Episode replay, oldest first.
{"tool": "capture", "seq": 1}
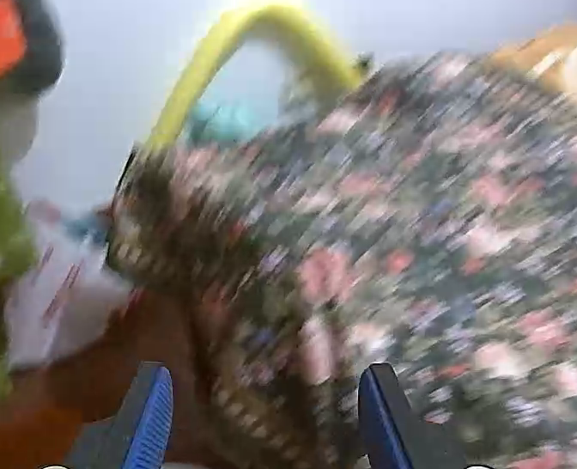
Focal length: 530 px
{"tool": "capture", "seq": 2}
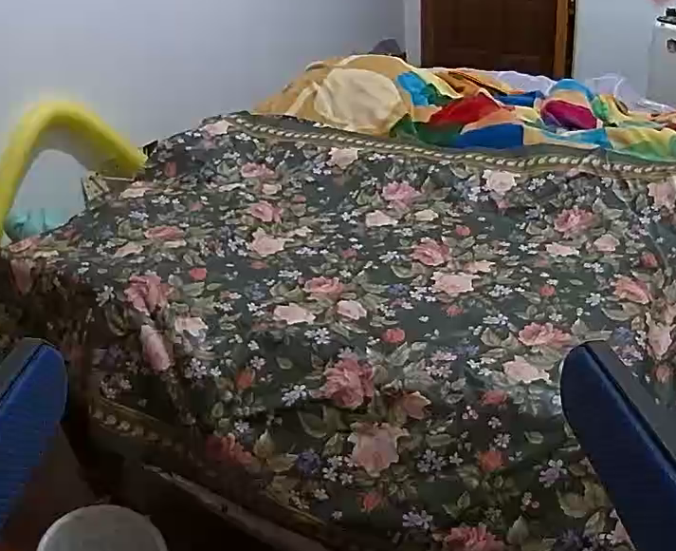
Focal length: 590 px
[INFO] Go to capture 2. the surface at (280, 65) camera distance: 218.9 centimetres
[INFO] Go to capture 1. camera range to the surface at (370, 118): 73.4 centimetres
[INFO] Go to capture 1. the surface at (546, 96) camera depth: 74.8 centimetres
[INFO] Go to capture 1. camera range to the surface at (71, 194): 119.3 centimetres
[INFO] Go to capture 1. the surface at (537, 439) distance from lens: 35.9 centimetres
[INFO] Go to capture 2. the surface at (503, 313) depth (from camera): 65.2 centimetres
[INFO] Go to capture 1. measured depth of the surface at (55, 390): 92.1 centimetres
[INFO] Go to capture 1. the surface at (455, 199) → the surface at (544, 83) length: 36.6 centimetres
